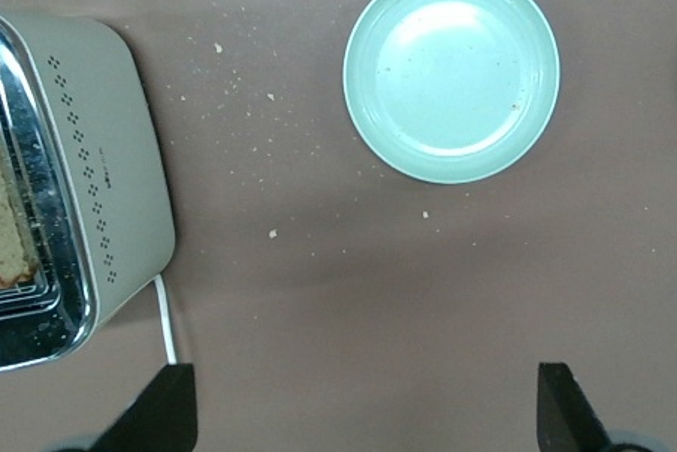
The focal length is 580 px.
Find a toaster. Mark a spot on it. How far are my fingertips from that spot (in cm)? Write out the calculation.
Where the fingertips would meet: at (368, 375), depth ≈ 16.4 cm
Toaster: at (53, 81), depth ≈ 38.4 cm
Forward = object depth - fingertip depth = 38.4 - 16.4 = 22.0 cm
Right of the fingertips ≈ -22.5 cm
Down from the fingertips ≈ -11.2 cm
Straight-line distance = sqrt(forward^2 + right^2 + down^2) = sqrt(22.0^2 + (-22.5)^2 + (-11.2)^2) = 33.4 cm
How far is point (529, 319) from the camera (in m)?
0.590
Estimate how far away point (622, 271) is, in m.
0.585
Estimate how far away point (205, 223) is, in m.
0.561
